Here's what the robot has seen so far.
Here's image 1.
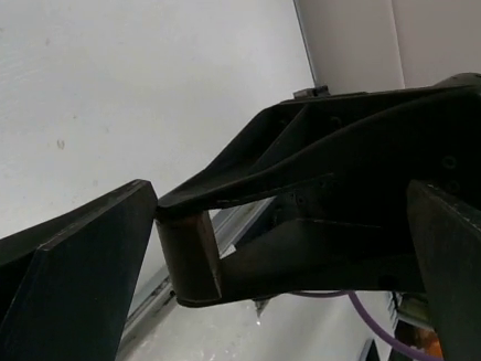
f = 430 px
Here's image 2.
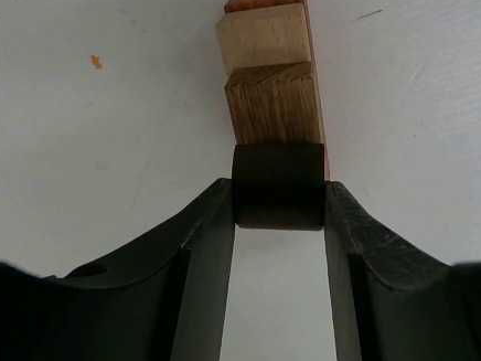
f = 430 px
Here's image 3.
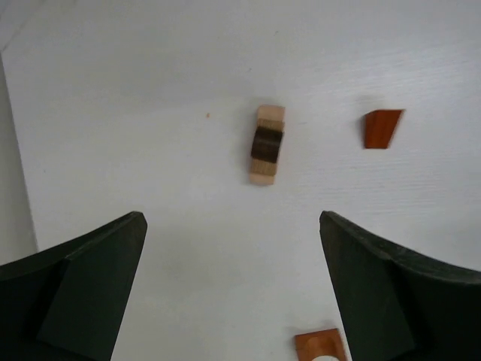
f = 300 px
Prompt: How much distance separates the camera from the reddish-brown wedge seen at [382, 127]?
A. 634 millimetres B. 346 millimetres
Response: B

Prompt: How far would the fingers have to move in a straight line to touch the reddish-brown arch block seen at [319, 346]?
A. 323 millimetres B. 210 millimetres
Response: A

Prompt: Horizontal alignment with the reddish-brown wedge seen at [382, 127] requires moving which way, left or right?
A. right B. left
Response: A

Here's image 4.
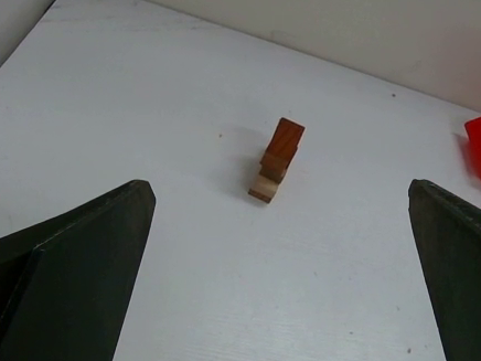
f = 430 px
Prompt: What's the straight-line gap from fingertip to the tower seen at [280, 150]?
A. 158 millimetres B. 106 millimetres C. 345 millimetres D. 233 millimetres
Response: C

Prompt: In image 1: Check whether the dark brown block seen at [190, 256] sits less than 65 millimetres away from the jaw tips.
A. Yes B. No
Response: A

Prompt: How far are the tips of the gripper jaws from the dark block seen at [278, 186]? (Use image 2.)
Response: 9 millimetres

